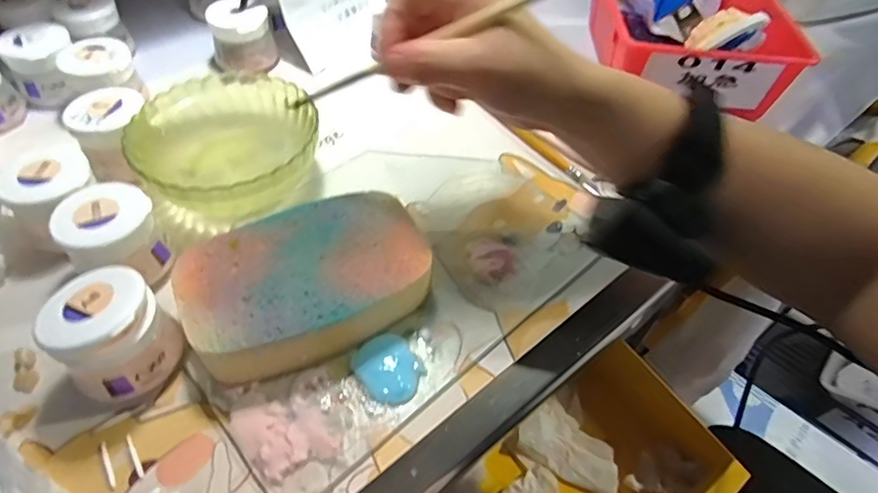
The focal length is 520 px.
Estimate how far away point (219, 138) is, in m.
0.345
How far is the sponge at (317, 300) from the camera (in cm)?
30.4
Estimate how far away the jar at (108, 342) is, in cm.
27.0
